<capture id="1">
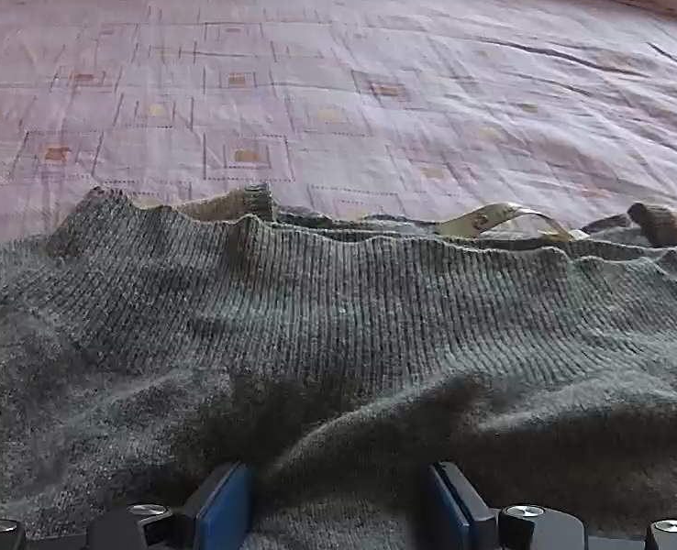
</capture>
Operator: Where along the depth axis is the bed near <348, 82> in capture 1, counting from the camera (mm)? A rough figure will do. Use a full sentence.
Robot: The bed near <348, 82> in capture 1 has a depth from the camera of 350 millimetres.
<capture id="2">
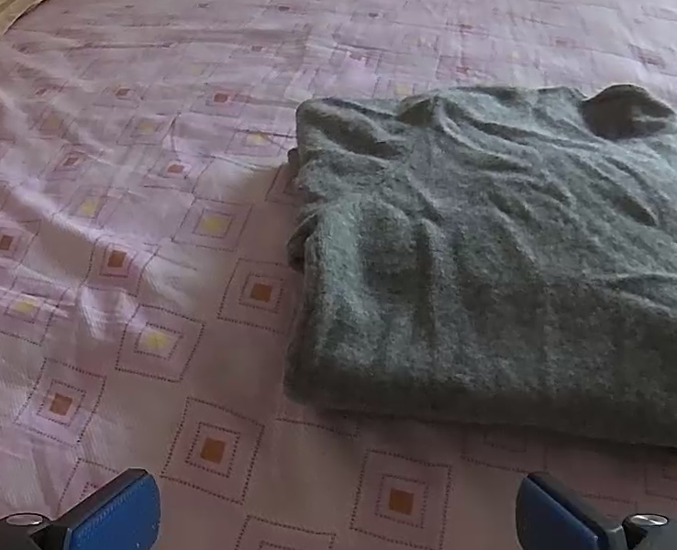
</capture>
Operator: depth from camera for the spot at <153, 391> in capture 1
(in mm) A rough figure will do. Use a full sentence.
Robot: Looking through the camera, the spot at <153, 391> in capture 1 is about 149 millimetres away.
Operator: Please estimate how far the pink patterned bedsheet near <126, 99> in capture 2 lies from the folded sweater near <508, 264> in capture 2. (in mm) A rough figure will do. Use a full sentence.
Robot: The real-world distance between the pink patterned bedsheet near <126, 99> in capture 2 and the folded sweater near <508, 264> in capture 2 is approximately 312 millimetres.
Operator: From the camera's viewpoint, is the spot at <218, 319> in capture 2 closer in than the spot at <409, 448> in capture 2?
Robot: No.
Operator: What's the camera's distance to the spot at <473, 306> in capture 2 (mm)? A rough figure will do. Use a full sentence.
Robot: From the look of it, the spot at <473, 306> in capture 2 is 264 millimetres from the camera.
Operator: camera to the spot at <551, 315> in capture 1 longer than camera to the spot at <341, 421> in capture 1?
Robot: Yes.
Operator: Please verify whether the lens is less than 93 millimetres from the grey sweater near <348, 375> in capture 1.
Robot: No.
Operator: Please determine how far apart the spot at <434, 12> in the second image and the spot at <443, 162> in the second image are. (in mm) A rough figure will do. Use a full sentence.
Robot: The estimated distance from the spot at <443, 162> in the second image to the spot at <434, 12> in the second image is 290 millimetres.
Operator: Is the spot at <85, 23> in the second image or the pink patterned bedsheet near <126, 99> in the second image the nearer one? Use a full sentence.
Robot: Comparing the spot at <85, 23> in the second image with the pink patterned bedsheet near <126, 99> in the second image, the nearer to the camera is the pink patterned bedsheet near <126, 99> in the second image.
